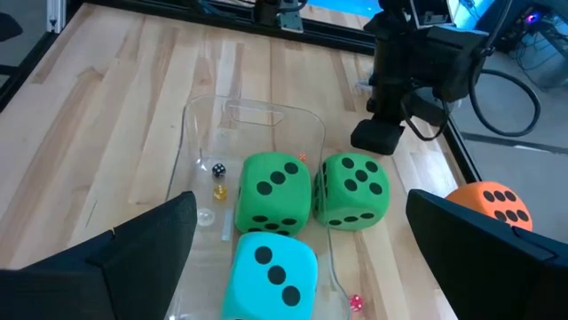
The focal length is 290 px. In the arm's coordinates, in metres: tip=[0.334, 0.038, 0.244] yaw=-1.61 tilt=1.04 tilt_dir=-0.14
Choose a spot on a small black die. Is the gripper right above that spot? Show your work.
Small black die: pixel (219, 172)
Where the gripper would land: (259, 307)
Offset right in the picture ≈ -0.056 m
Offset up in the picture ≈ 0.178 m
Picture right, in the arm's axes = (cos(yaw), sin(yaw)) = (cos(-1.61), sin(-1.61)) = (-0.039, -0.999)
Picture up, in the arm's axes = (-sin(yaw), cos(yaw)) = (0.999, -0.039)
Move = offset right × picture right + offset up × picture up = -0.056 × (-0.039, -0.999) + 0.178 × (0.999, -0.039) = (0.180, 0.049) m
Goal = tip + move = (0.334, 0.038) + (0.180, 0.049) = (0.514, 0.087) m
Length of the move = √(0.180² + 0.049²) = 0.187 m
Lined up (within 0.02 m)? 0.187 ≥ 0.02, so no
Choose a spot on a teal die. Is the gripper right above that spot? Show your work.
Teal die: pixel (272, 280)
Where the gripper would land: (259, 307)
Offset right in the picture ≈ 0.011 m
Offset up in the picture ≈ 0.023 m
Picture right, in the arm's axes = (cos(yaw), sin(yaw)) = (cos(-1.61), sin(-1.61)) = (-0.039, -0.999)
Picture up, in the arm's axes = (-sin(yaw), cos(yaw)) = (0.999, -0.039)
Move = offset right × picture right + offset up × picture up = 0.011 × (-0.039, -0.999) + 0.023 × (0.999, -0.039) = (0.023, -0.012) m
Goal = tip + move = (0.334, 0.038) + (0.023, -0.012) = (0.357, 0.026) m
Length of the move = √(0.023² + (-0.012)²) = 0.026 m
Lined up (within 0.02 m)? 0.026 ≥ 0.02, so no
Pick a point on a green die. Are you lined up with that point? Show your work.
Green die: pixel (275, 195)
Where the gripper would land: (259, 307)
Offset right in the picture ≈ 0.012 m
Offset up in the picture ≈ 0.110 m
Picture right, in the arm's axes = (cos(yaw), sin(yaw)) = (cos(-1.61), sin(-1.61)) = (-0.039, -0.999)
Picture up, in the arm's axes = (-sin(yaw), cos(yaw)) = (0.999, -0.039)
Move = offset right × picture right + offset up × picture up = 0.012 × (-0.039, -0.999) + 0.110 × (0.999, -0.039) = (0.109, -0.016) m
Goal = tip + move = (0.334, 0.038) + (0.109, -0.016) = (0.443, 0.022) m
Length of the move = √(0.109² + (-0.016)²) = 0.110 m
Lined up (within 0.02 m)? 0.110 ≥ 0.02, so no
